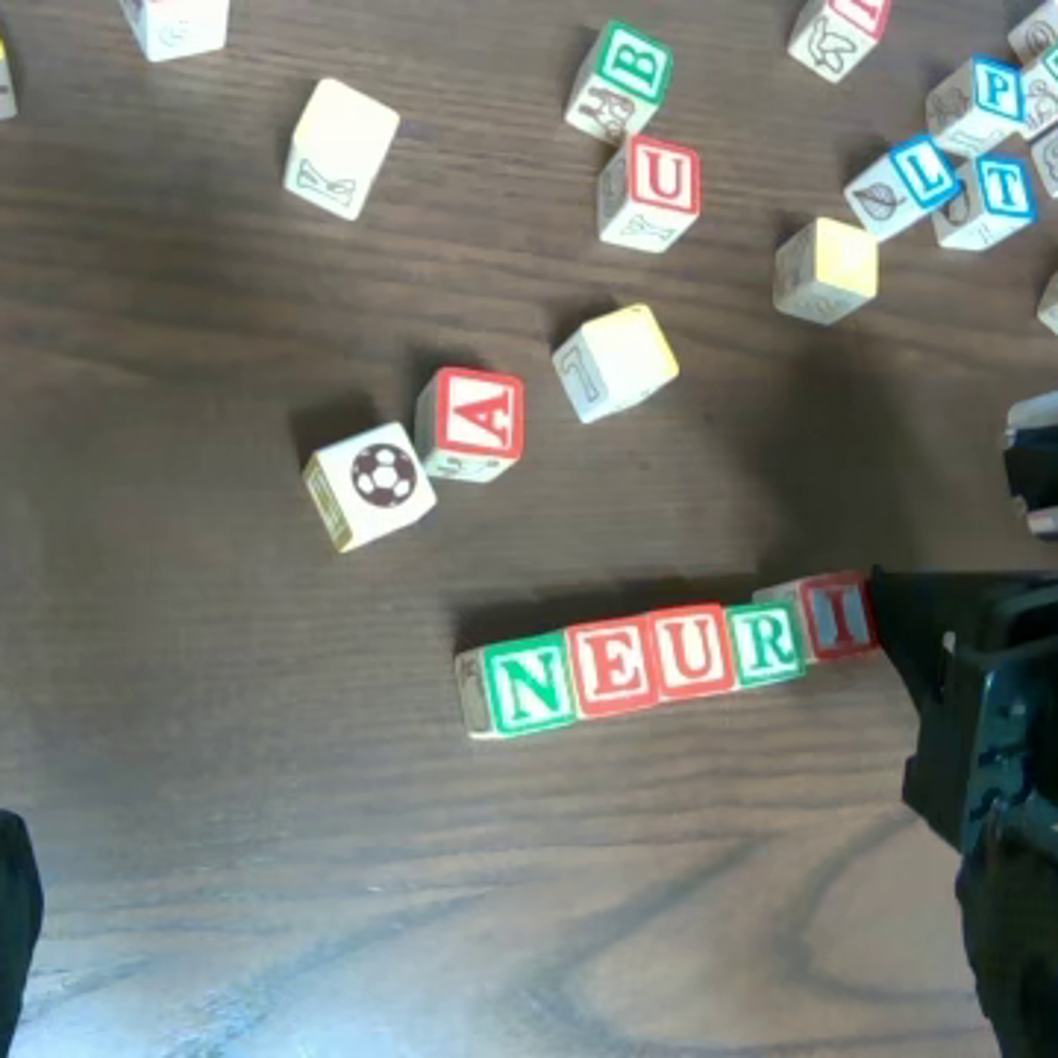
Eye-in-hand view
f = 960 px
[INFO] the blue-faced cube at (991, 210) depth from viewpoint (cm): 42.5
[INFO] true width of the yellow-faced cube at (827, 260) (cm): 4.0
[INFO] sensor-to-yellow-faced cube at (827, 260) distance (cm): 38.5
